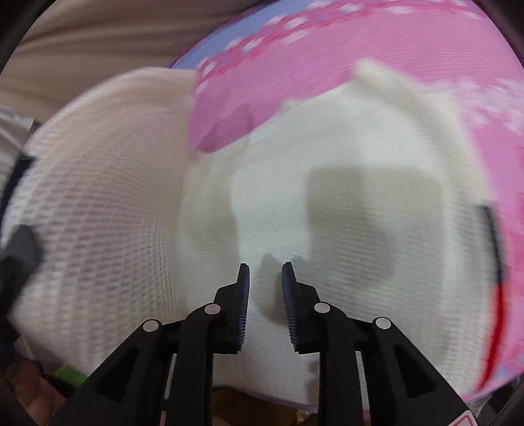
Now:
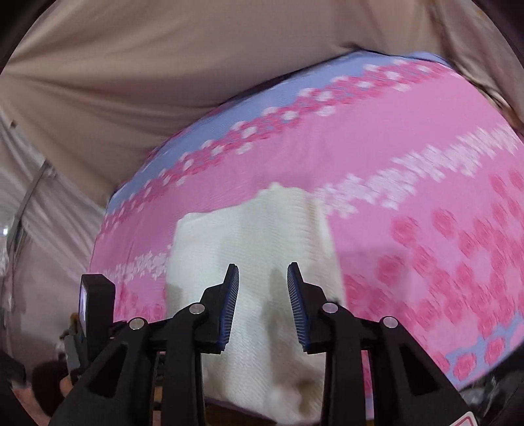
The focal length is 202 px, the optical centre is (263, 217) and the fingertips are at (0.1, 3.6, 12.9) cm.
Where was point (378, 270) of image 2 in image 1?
[517, 208]
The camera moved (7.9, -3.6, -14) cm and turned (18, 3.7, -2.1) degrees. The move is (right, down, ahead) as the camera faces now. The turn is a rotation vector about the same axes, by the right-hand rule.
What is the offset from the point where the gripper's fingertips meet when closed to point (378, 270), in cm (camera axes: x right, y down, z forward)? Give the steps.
Same point in image 1: (517, 208)
Lens distortion: too large to triangulate
Depth by eye ≈ 19.5 cm
Right of the camera ≈ 12.9 cm
Down from the camera ≈ 6.0 cm
From the fingertips = (right, down, depth) - fingertips = (12.9, 6.0, 19.5) - (0.1, 3.6, 12.9) = (12.8, 2.4, 6.6) cm
Would closing now pinch that exact spot? no
